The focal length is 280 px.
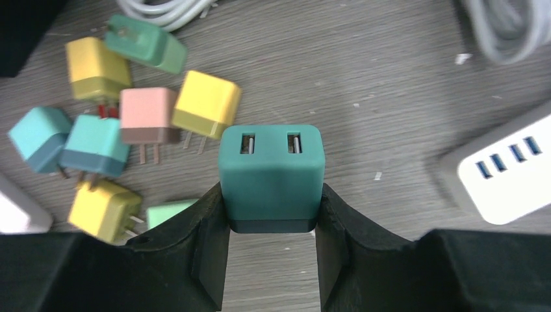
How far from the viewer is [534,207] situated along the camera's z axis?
173mm

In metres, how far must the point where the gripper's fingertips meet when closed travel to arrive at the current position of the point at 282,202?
0.033

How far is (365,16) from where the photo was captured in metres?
0.214

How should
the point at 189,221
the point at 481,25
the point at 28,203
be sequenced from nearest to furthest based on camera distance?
the point at 189,221, the point at 481,25, the point at 28,203

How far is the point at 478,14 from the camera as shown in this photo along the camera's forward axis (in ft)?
0.598

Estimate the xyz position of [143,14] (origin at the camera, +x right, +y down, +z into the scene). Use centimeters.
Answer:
(-10.4, -11.3, 22.0)

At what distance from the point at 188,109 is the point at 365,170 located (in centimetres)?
14.3

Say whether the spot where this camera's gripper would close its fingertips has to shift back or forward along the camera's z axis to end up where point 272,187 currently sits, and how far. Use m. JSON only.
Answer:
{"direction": "back", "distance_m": 0.037}

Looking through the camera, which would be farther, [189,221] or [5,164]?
[5,164]

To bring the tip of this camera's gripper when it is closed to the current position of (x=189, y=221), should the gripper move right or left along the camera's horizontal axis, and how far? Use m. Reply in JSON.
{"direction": "left", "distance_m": 0.026}

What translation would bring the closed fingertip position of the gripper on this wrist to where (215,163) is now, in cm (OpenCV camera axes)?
(-4.8, -1.3, 8.8)

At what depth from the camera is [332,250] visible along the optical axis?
3.61 inches

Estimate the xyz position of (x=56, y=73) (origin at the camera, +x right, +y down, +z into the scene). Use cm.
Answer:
(-20.3, -7.8, 25.7)

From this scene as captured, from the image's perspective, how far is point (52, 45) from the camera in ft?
0.842

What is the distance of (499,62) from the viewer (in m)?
0.177

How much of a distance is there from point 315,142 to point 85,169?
0.194 meters

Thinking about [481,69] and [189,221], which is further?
[481,69]

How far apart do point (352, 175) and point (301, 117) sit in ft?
0.199

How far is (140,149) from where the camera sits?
24.0cm

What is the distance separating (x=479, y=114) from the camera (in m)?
0.204

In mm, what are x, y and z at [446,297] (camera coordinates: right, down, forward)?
(23, 19, 37)

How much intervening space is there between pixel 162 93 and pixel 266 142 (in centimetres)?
13.9

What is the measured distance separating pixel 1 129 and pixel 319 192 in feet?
1.064

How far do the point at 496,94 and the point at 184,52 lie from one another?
24.2 cm

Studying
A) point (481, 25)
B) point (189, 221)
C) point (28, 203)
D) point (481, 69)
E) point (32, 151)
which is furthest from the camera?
point (28, 203)

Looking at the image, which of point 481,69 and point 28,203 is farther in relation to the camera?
point 28,203

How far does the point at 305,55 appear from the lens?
222mm
